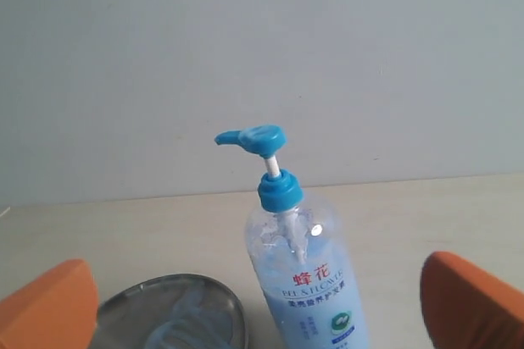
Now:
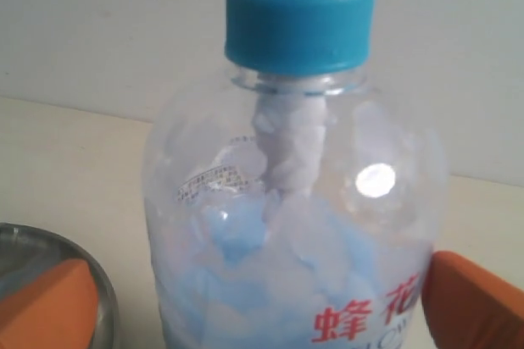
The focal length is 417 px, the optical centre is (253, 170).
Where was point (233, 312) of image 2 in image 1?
[274, 282]
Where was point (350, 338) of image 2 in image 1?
[307, 284]
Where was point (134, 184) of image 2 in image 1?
[225, 238]
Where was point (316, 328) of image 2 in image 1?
[294, 281]
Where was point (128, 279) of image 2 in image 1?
[236, 291]
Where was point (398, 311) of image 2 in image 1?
[320, 273]
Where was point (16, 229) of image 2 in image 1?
[174, 277]
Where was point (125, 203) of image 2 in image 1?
[223, 251]
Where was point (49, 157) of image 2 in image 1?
[173, 232]
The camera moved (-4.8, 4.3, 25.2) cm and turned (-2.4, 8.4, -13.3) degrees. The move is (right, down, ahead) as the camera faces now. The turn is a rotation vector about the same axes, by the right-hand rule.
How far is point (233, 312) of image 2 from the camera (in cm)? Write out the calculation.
Same point in image 1: (274, 282)
Lens distortion: small
Corrected for the turn = (274, 282) rotated by (2.4, -8.4, 13.3) degrees = (189, 259)
Shift in y = 259 - 312 = -53 px
Pixels from centre = 259 - 170 = 89 px
Depth = (focal length × move down - pixels from centre × move ahead) / shift = (417 × 4.3 - 89 × 25.2) / (-53) = (1793.1 - 2242.8) / (-53) = -449.7 / (-53) = 8.5 cm
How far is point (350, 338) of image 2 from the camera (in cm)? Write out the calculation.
Same point in image 1: (307, 284)
Lens distortion: small
Corrected for the turn = (307, 284) rotated by (2.4, -8.4, 13.3) degrees = (221, 267)
Shift in x = 221 - 350 = -129 px
Pixels from centre = 221 - 253 = -32 px
Depth = (focal length × move right - pixels from centre × move ahead) / shift = (417 × (-4.8) - (-32) × 25.2) / (-129) = (-2001.6 - (-806.4)) / (-129) = -1195.2 / (-129) = 9.3 cm
